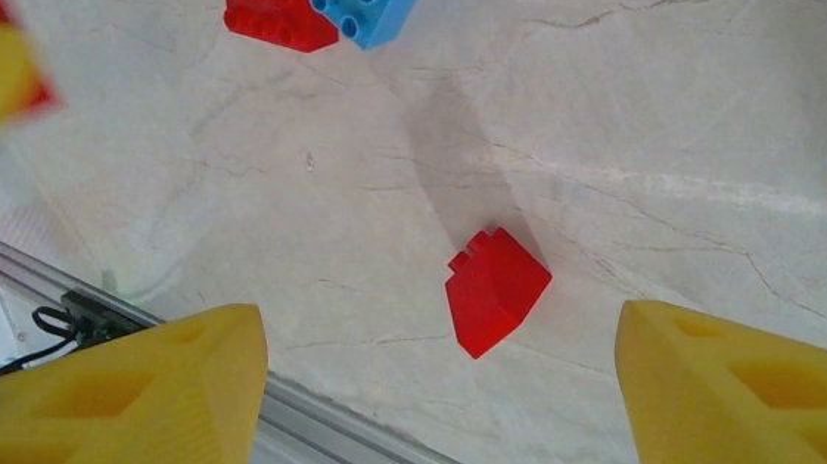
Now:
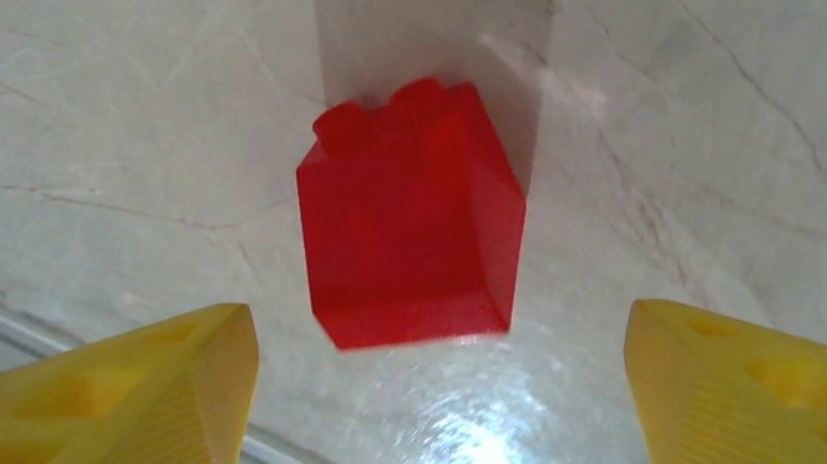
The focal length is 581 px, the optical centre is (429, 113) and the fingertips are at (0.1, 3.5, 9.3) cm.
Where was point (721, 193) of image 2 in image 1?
[622, 242]
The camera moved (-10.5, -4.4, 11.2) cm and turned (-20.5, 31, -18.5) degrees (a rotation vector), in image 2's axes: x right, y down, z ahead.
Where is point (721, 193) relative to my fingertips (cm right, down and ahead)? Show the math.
In image 1: (622, 242)
Lens distortion: small
Without the rotation = (622, 242) rotated by (20.5, -31, 18.5) degrees = (285, 31)
Parallax in x = 285 − 721 = -436 px
Pixels from centre = 285 − 429 = -144 px
Depth = (focal length × move right − pixels from centre × move ahead) ÷ parallax = (581 × (-10.5) − (-144) × 11.2) ÷ (-436) = (-6100.5 − (-1612.8)) ÷ (-436) = -4487.7 ÷ (-436) = 10.3 cm
Right of the camera = (x − centre x) × depth ÷ focal length = (721 − 429) × 10.3 ÷ 581 = 5.2 cm
Down from the camera = (y − centre y) × depth ÷ focal length = (193 − 113) × 10.3 ÷ 581 = 1.4 cm
Offset = (right, down, depth) − fingertips = (5.2, 1.4, 10.3) − (0.1, 3.5, 9.3) = (5.1, -2.1, 1.0) cm
Between the fingers? no
